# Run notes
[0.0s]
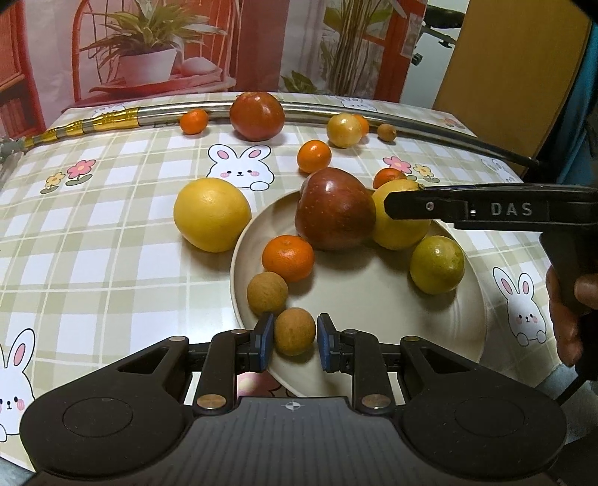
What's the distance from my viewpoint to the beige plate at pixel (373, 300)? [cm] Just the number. 19.8
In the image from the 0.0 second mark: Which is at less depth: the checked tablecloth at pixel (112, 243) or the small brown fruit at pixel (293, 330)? small brown fruit
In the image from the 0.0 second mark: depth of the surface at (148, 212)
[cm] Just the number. 22.6
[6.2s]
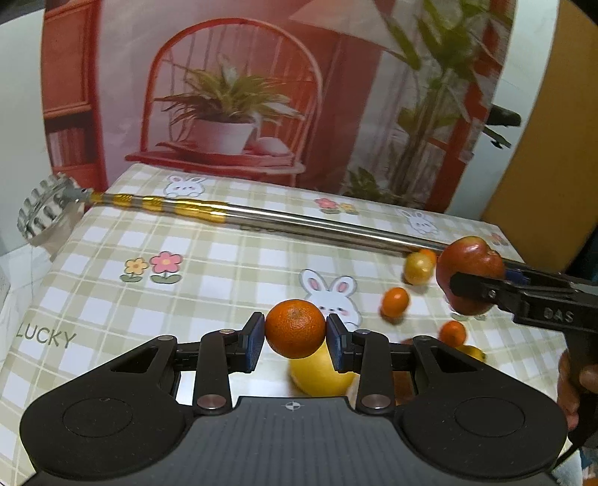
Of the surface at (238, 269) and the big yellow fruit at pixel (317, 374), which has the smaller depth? big yellow fruit at pixel (317, 374)
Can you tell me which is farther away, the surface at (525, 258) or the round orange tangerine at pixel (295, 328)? surface at (525, 258)
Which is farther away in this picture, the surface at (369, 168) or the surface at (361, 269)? surface at (369, 168)
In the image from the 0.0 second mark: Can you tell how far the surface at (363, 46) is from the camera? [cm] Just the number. 56.6
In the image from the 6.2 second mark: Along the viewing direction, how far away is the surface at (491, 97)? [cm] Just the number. 55.4
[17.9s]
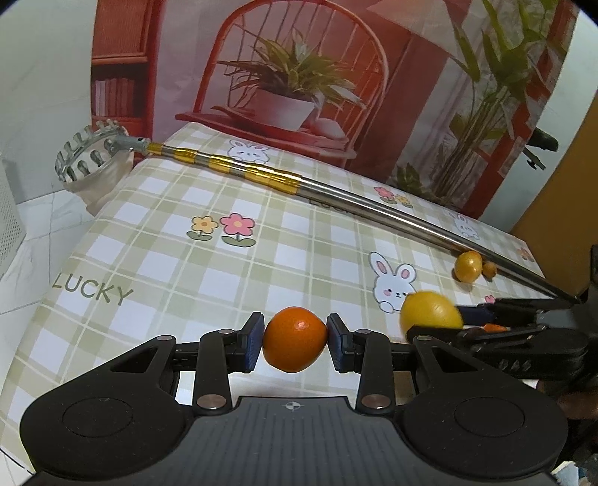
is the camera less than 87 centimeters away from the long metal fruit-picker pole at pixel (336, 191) Yes.
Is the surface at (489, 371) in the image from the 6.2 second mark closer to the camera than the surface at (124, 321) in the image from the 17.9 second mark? Yes.
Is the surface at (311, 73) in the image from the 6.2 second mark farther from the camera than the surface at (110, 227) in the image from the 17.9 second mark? Yes.
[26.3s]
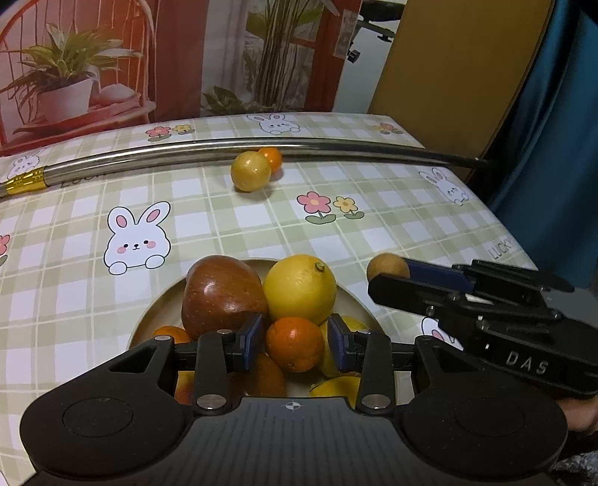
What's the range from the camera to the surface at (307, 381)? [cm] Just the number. 19.0
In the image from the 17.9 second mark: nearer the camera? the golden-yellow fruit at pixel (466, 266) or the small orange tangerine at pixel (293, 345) small orange tangerine
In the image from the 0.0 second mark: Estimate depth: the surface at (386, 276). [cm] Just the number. 21.3
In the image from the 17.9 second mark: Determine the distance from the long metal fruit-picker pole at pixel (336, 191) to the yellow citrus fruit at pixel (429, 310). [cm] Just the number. 23.4
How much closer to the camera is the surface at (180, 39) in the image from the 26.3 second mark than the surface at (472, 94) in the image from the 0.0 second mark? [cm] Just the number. 7.3
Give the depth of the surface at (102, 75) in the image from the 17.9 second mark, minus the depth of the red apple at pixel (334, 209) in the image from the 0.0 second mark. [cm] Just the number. 27.6
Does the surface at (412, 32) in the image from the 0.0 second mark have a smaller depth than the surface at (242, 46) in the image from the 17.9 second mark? No.
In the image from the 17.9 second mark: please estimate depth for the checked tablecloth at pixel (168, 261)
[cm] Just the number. 25.5
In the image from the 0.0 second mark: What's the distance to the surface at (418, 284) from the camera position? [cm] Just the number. 19.5
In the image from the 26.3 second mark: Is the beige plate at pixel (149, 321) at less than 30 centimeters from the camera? Yes.
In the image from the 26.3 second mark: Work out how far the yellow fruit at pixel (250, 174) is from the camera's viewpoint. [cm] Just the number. 28.9
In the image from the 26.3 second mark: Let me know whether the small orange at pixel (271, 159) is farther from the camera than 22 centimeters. Yes.
